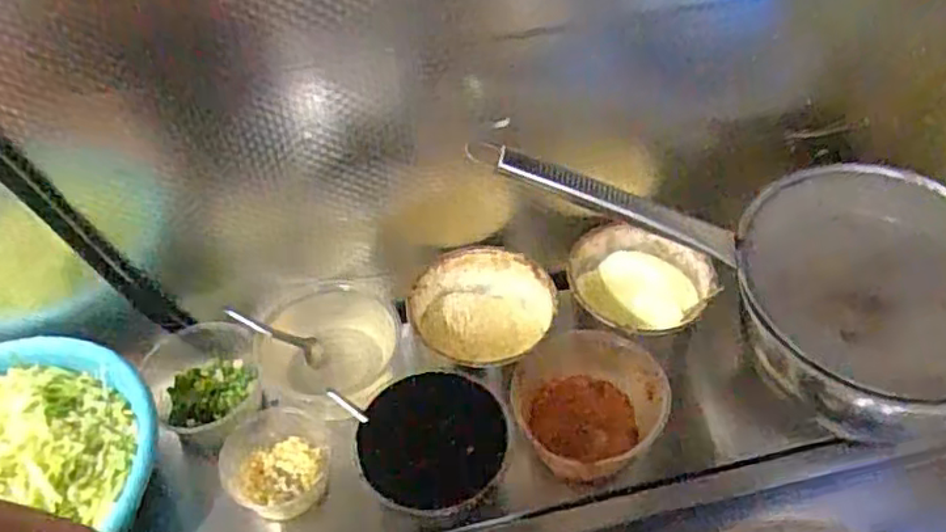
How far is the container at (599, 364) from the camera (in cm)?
85.8
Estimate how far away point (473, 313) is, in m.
0.878
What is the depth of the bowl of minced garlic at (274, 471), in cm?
83.3
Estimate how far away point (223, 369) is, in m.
0.870
